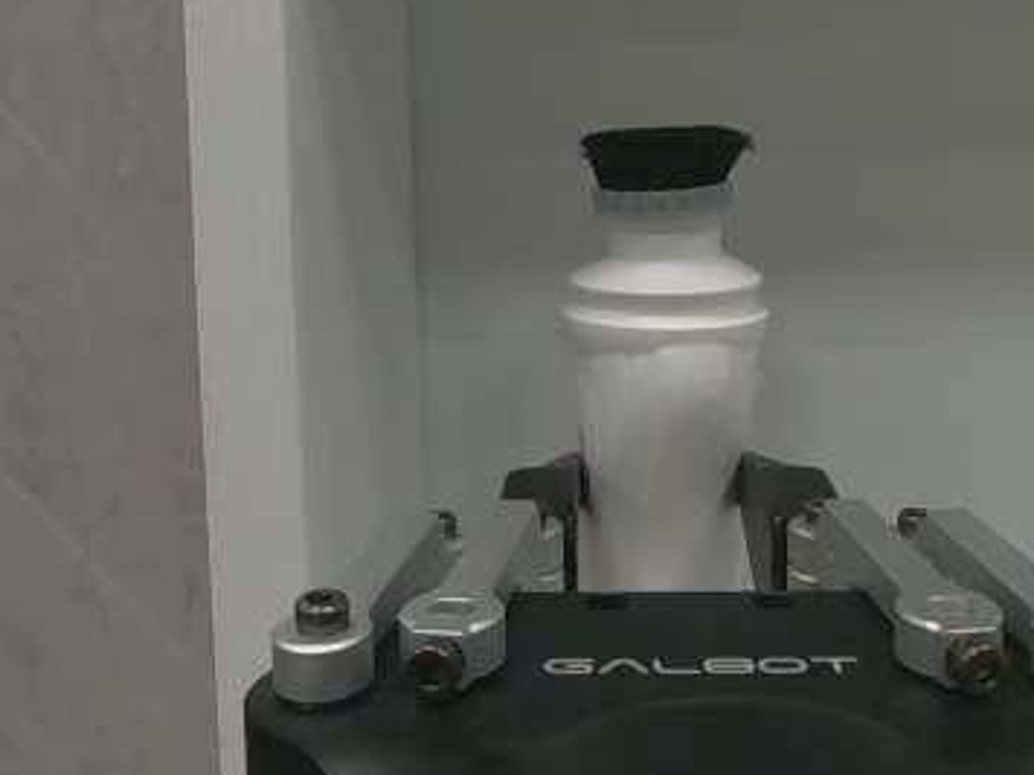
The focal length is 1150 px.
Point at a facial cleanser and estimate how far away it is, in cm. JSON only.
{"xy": [660, 393], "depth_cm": 21.3}
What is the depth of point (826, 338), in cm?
28.1
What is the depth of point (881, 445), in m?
0.282
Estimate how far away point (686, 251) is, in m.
0.214
